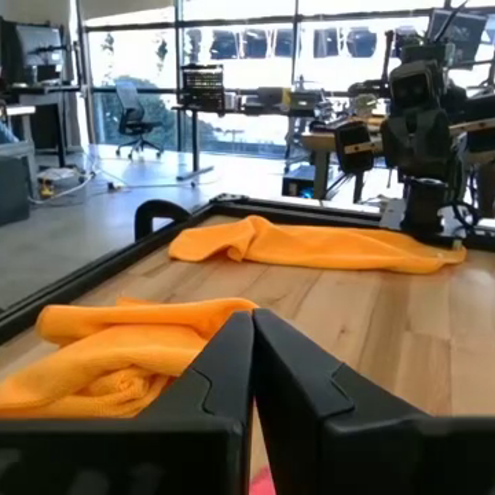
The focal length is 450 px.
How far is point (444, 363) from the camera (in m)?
0.407
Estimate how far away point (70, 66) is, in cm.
418.8
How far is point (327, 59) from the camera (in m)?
4.029
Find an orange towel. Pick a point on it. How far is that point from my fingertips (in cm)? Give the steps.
Where the fingertips would meet: at (248, 330), depth ≈ 11.0 cm
Orange towel: at (338, 248), depth ≈ 65.4 cm
Ahead = object depth - fingertip depth = 65.4 - 11.0 = 54.4 cm
Right of the fingertips ≈ 18.3 cm
Down from the fingertips ≈ -2.5 cm
Straight-line distance = √(ahead² + right² + down²) = √(54.4² + 18.3² + (-2.5)²) = 57.4 cm
